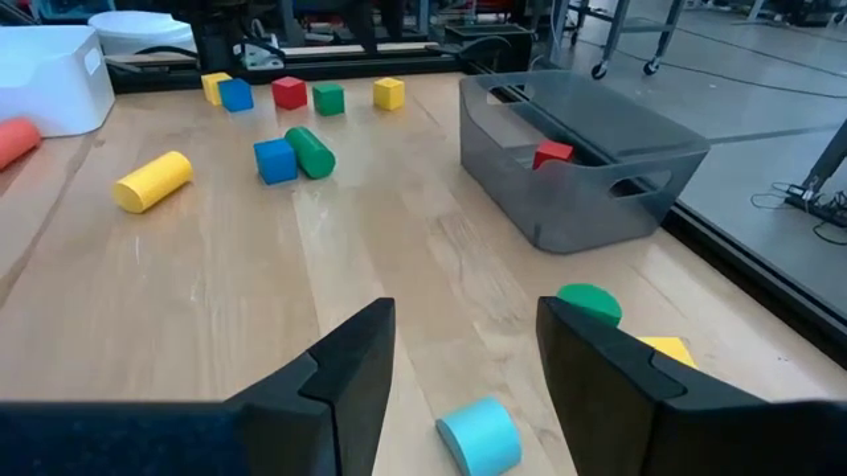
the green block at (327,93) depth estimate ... 52.2 cm
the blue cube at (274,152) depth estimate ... 39.0 cm
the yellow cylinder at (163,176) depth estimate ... 36.2 cm
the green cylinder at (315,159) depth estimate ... 40.0 cm
